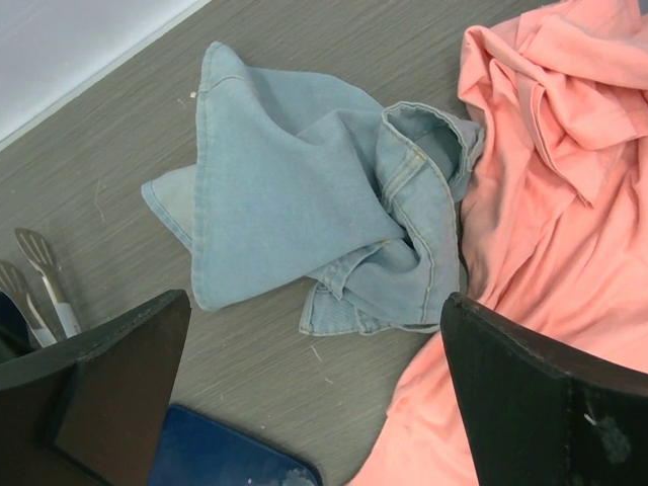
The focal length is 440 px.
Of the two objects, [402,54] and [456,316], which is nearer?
[456,316]

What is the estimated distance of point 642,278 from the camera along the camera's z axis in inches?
13.04

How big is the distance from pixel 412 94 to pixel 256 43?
0.649 feet

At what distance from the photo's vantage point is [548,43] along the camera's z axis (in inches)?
12.69

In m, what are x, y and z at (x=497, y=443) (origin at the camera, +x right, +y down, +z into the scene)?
(0.041, 0.048, 0.103)

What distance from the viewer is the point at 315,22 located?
482 mm

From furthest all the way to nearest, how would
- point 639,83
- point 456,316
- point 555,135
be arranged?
point 555,135 → point 639,83 → point 456,316

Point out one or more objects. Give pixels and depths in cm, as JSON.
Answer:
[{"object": "salmon-pink shirt", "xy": [604, 201], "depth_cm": 35.0}, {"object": "crumpled pale blue denim cloth", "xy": [301, 212], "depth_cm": 35.2}]

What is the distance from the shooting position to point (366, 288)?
1.085 feet

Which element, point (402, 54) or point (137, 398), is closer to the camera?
point (137, 398)

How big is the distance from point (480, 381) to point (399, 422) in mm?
272

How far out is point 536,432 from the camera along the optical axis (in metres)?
0.085

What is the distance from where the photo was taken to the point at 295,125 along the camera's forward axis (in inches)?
16.39

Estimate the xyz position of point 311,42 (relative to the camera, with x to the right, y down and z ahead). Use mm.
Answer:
(-14, -219, 479)

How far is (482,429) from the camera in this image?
113 mm

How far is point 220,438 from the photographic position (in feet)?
1.347

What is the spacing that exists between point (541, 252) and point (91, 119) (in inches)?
21.26

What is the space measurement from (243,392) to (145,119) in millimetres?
342
